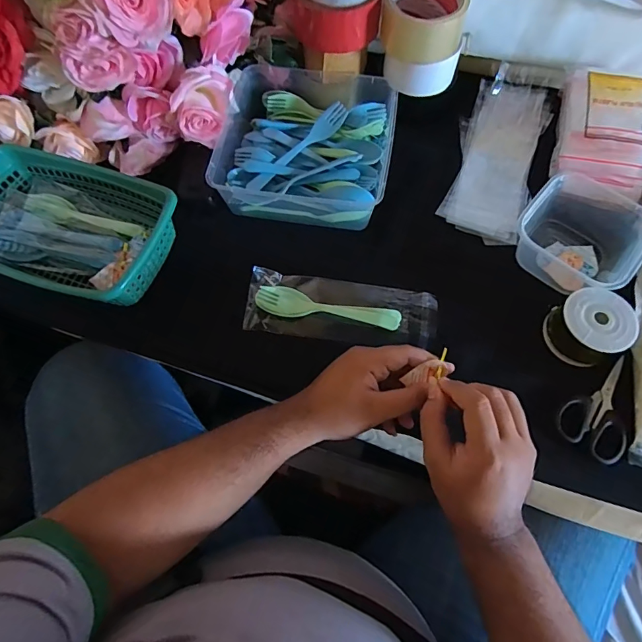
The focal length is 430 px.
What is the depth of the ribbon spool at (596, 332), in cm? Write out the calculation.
Edge pixels: (541, 327), (639, 327)
Physical span ≈ 9.9 cm
Span in pixels = 639 - 541 = 98 px
Distance = focal length * physical span / span in pixels = 430 * 9.9 / 98 = 43.4 cm
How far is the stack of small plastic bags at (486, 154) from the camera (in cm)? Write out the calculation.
Edge pixels: (536, 67), (485, 244)
Physical span ≈ 23.0 cm
Span in pixels = sqrt((536 - 485)^2 + (244 - 67)^2) = 184 px
Distance = focal length * physical span / span in pixels = 430 * 23.0 / 184 = 53.8 cm
